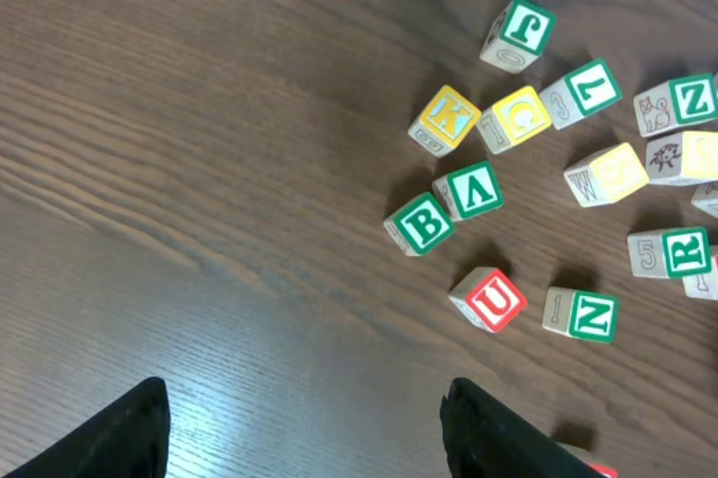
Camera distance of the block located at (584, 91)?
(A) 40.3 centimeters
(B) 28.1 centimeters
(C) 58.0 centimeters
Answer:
(B)
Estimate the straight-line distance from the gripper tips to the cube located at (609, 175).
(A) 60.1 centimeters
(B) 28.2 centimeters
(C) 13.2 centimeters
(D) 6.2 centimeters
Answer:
(B)
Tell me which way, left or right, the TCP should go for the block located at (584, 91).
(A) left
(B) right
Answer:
(B)
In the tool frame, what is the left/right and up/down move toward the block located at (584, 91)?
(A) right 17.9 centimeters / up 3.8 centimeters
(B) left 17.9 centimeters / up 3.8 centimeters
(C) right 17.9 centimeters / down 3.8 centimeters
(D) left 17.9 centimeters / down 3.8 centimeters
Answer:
(A)
